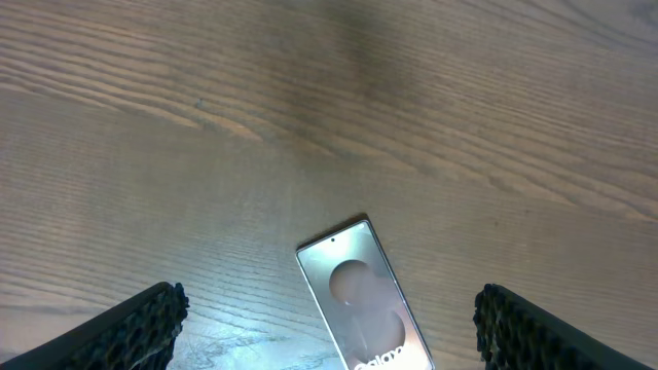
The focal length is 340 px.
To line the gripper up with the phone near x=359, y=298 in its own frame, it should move 1.1 inches to the right and 6.8 inches down.
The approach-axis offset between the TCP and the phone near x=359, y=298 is 6.9 inches.
